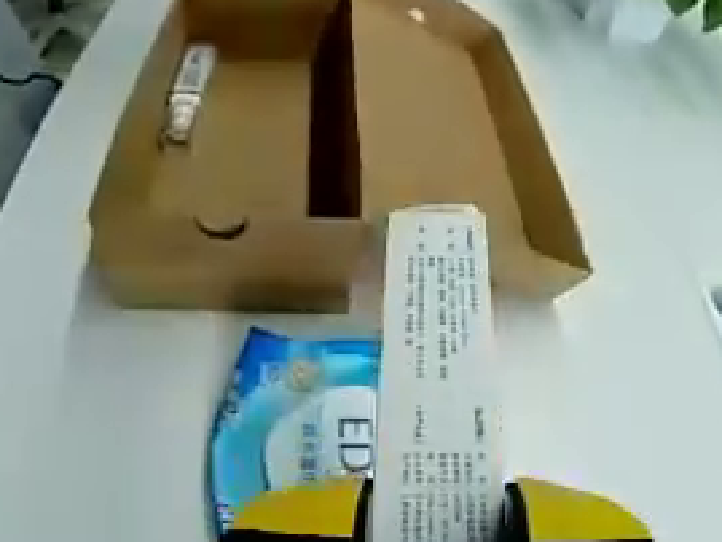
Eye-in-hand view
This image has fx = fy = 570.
Input: Depth-wise, which is further back, the spot at pixel (x=269, y=379) or the spot at pixel (x=132, y=28)?
Output: Of the spot at pixel (x=269, y=379) and the spot at pixel (x=132, y=28), the camera is farther from the spot at pixel (x=132, y=28).
Input: The spot at pixel (x=599, y=229) or the spot at pixel (x=680, y=438): which one is farther away from the camera?
Output: Ranking the spot at pixel (x=599, y=229) and the spot at pixel (x=680, y=438) by depth, the farther comes out as the spot at pixel (x=599, y=229).
Input: The spot at pixel (x=218, y=315) is how far from the camera? Round it.
Output: The range from the camera to the spot at pixel (x=218, y=315) is 36 cm.
Input: What's the camera depth reading for the spot at pixel (x=89, y=331)? Round it.
Output: The camera sees the spot at pixel (x=89, y=331) at a depth of 34 cm.
Input: What's the distance to the spot at pixel (x=165, y=159) from the camera position? Round it.
Output: In camera coordinates, the spot at pixel (x=165, y=159) has a depth of 43 cm.
Input: Report the point-to-point distance between the spot at pixel (x=218, y=315) and the spot at pixel (x=132, y=28). Round it.
Output: A string stretched from the spot at pixel (x=218, y=315) to the spot at pixel (x=132, y=28) would measure 38 cm.
